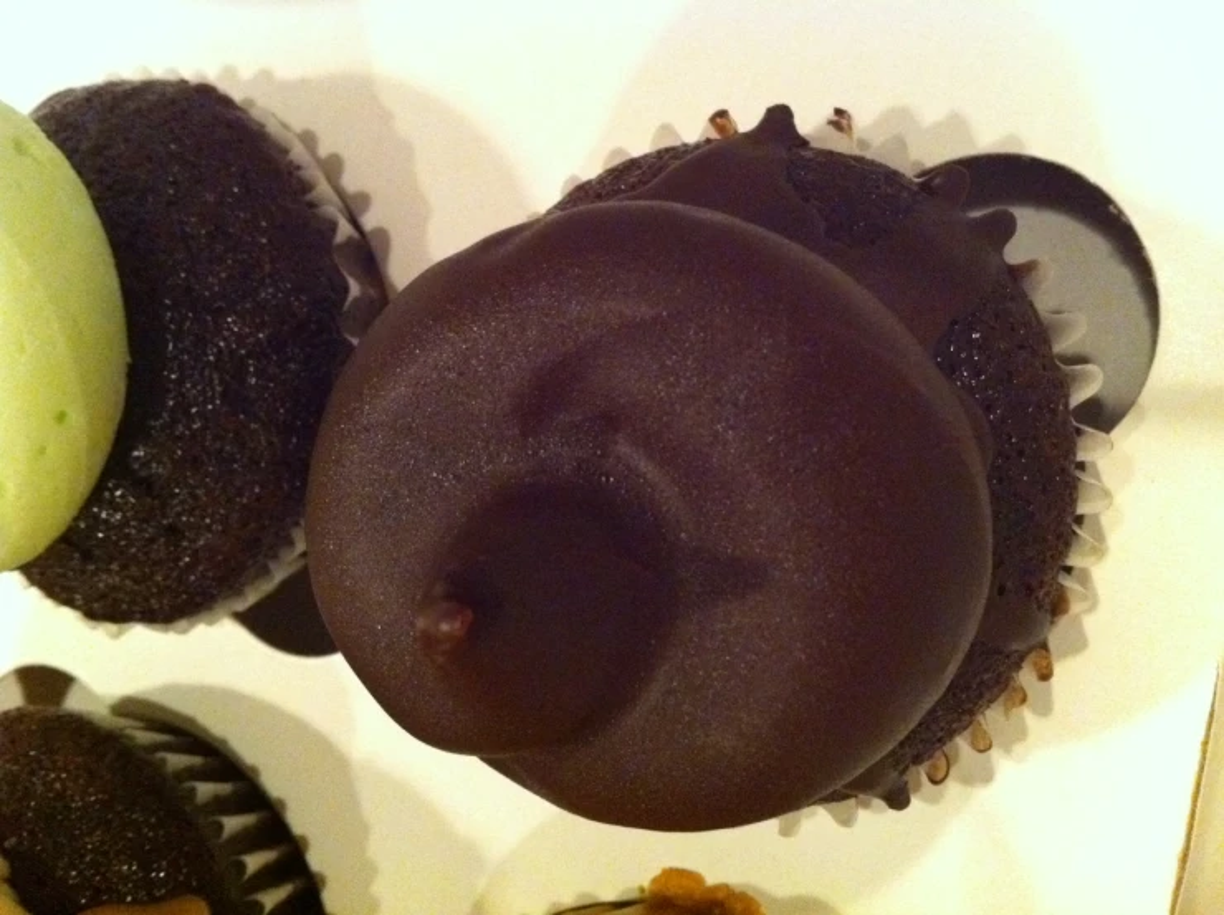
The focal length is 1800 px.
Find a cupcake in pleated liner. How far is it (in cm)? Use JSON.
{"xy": [710, 483], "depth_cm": 15.8}
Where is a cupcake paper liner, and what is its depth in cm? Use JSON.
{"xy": [1085, 477], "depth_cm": 21.1}
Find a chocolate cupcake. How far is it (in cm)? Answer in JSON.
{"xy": [961, 344], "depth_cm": 17.7}
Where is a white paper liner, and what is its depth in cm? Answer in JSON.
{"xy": [349, 323], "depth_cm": 21.9}
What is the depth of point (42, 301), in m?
0.184
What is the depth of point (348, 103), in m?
0.237
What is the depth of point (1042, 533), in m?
0.184
